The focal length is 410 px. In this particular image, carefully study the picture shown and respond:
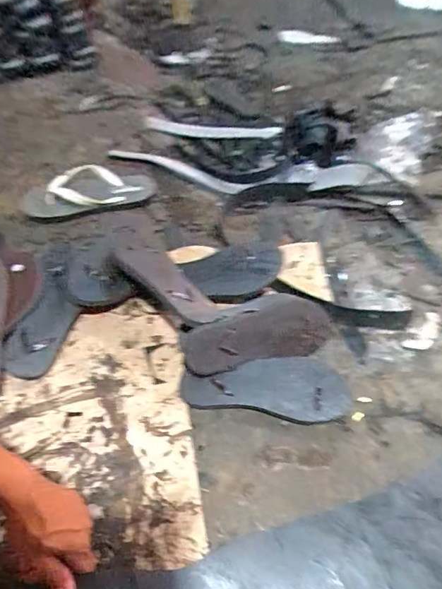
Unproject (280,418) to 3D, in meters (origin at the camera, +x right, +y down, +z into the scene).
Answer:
(0.089, 0.186, 0.559)

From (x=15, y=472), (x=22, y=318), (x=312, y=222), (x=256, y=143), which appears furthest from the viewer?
(x=256, y=143)

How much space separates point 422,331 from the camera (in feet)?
2.189

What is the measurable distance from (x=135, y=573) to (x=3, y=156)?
3.194 ft

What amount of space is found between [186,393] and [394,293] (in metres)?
0.423

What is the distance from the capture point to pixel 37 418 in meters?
0.585

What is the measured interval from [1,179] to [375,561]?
1042 mm

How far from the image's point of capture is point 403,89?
1314 millimetres

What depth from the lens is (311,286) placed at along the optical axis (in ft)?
2.432

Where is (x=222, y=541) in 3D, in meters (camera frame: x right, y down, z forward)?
(0.002, 0.313, 0.455)

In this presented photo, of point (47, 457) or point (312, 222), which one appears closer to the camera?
point (47, 457)

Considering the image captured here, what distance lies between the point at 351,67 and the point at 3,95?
103.5 cm

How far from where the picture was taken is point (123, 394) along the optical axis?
610mm

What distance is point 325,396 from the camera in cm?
56.5

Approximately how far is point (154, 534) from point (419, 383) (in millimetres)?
452

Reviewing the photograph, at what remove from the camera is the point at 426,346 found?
0.651 meters

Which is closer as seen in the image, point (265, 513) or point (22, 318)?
point (265, 513)

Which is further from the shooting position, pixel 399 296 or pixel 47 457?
pixel 399 296

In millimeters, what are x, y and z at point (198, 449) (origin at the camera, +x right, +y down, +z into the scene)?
(-29, 224, 542)

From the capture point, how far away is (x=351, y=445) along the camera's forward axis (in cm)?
53.5

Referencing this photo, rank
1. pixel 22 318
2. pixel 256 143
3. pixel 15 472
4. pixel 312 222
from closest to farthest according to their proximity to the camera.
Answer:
1. pixel 15 472
2. pixel 22 318
3. pixel 312 222
4. pixel 256 143

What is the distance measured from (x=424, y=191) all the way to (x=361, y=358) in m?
0.475

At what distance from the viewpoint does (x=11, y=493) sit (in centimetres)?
39.0
